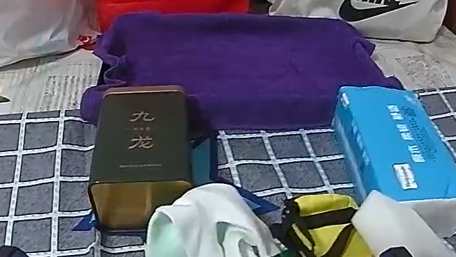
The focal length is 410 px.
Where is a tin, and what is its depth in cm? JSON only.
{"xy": [139, 164], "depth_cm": 30.4}
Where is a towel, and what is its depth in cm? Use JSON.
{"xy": [245, 63], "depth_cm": 52.6}
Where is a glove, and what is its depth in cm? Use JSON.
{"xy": [225, 244], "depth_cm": 27.5}
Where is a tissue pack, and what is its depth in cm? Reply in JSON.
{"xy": [398, 150], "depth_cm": 32.2}
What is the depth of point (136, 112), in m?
0.348
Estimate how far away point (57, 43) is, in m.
0.521
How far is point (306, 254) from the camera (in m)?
0.267
